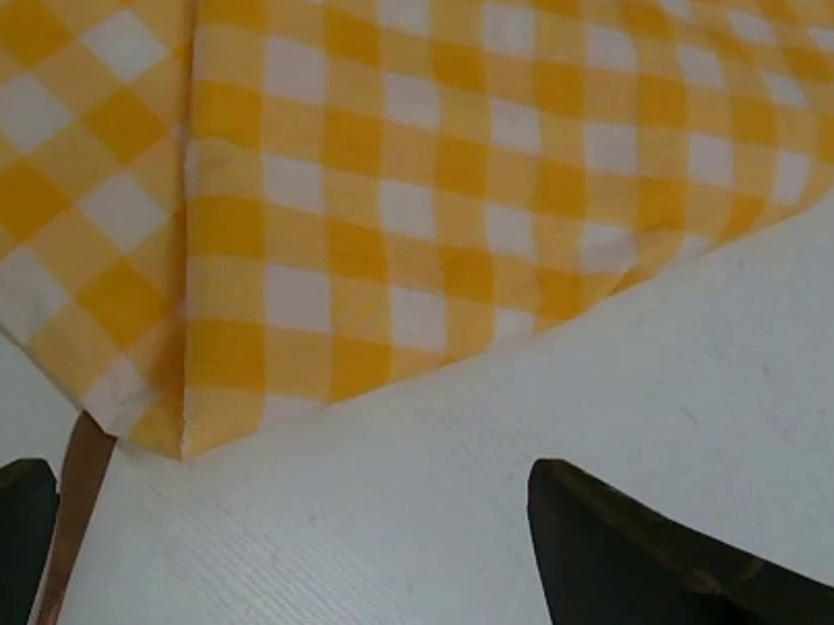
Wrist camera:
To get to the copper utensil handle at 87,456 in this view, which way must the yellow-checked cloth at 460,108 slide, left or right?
Left.
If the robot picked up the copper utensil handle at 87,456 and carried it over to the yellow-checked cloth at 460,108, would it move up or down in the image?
Up.
